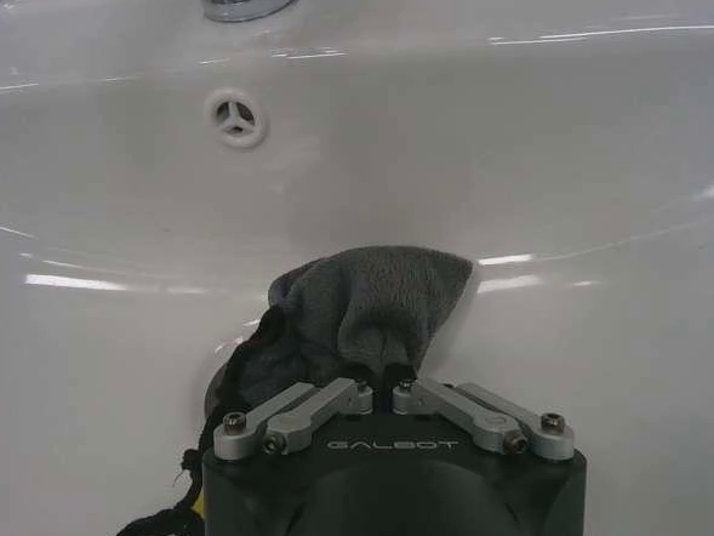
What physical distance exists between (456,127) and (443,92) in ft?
0.06

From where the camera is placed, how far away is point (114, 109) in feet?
0.74

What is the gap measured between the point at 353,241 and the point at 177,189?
98 millimetres

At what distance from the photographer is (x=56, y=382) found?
26.1cm

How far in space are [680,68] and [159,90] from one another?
218 mm

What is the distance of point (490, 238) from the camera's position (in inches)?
9.58

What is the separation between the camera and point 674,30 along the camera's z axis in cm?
17.4

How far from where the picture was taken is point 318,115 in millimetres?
213

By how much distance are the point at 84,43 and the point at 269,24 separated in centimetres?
10.6

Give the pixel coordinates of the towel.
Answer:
(364,309)

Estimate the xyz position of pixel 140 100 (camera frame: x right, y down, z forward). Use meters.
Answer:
(-0.103, -0.080, 0.221)

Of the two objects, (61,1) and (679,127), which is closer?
(679,127)

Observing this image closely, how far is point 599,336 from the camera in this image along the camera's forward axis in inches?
9.25

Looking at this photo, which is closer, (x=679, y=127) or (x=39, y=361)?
(x=679, y=127)

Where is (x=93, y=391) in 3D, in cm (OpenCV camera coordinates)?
(-14.5, 6.8, 25.6)

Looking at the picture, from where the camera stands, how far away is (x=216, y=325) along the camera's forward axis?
0.874 feet

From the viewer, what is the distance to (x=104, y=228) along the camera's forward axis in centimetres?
26.7

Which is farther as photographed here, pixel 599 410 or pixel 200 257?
pixel 200 257
